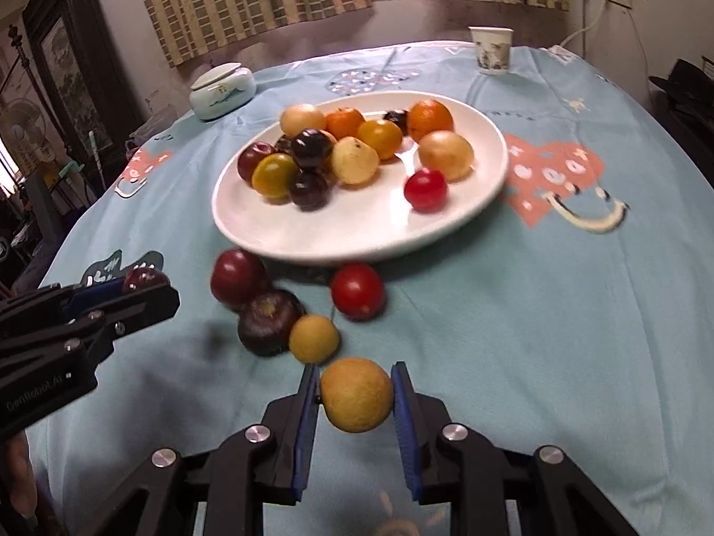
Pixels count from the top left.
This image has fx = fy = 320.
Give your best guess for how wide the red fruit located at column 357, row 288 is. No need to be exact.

approximately 0.03 meters

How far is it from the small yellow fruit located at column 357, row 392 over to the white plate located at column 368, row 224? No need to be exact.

approximately 0.15 meters

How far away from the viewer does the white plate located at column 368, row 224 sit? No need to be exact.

approximately 0.23 meters

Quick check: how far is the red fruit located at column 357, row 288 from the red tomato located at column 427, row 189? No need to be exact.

approximately 0.09 meters

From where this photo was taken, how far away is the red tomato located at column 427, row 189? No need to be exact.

approximately 0.21 meters

